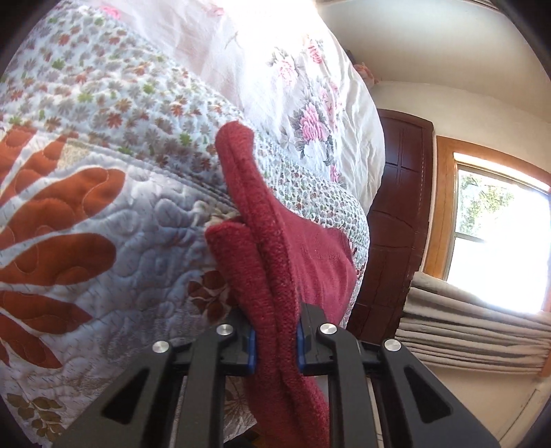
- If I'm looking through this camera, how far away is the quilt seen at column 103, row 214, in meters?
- 0.089 meters from the camera.
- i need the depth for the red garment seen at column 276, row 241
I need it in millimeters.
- Looks like 90 millimeters.
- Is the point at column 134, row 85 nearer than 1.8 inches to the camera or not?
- No
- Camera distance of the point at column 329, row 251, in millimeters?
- Roughly 405 millimeters.
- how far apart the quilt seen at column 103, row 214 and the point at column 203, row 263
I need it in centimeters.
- Close to 8.9 centimeters.
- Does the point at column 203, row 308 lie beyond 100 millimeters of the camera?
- Yes
